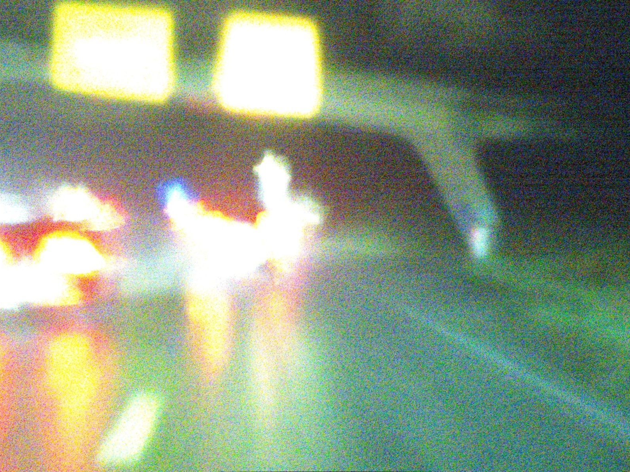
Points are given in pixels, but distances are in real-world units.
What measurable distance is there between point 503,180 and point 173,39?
14.9 meters

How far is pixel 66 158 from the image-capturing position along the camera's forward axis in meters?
44.0

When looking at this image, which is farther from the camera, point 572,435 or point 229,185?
point 229,185

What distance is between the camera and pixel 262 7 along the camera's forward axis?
150ft

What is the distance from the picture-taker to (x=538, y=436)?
925 cm

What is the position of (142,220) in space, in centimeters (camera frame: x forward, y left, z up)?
(4463, 571, 52)

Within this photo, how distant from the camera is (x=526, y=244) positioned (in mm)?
39637

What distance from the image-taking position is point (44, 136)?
4384cm

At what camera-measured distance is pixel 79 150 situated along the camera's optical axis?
145 feet

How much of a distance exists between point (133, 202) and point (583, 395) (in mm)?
34539

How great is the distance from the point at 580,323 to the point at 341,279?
93.9 ft

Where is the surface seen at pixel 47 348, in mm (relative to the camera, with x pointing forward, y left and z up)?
(17417, 3443, -1441)

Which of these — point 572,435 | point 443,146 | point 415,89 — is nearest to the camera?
point 572,435

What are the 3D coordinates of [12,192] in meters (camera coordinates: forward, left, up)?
(43.57, 9.76, 1.38)

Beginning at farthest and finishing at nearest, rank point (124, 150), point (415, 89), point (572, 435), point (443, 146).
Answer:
1. point (443, 146)
2. point (415, 89)
3. point (124, 150)
4. point (572, 435)

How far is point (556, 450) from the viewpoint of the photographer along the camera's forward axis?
8.71 m

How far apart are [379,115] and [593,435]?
1633 inches

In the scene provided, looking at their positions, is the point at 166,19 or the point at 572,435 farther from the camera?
the point at 166,19

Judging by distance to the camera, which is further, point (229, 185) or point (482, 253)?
point (482, 253)

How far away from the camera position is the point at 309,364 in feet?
154

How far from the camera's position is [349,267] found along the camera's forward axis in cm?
4678

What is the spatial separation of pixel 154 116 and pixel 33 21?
4.91 meters

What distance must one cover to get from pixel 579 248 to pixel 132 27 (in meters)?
17.4
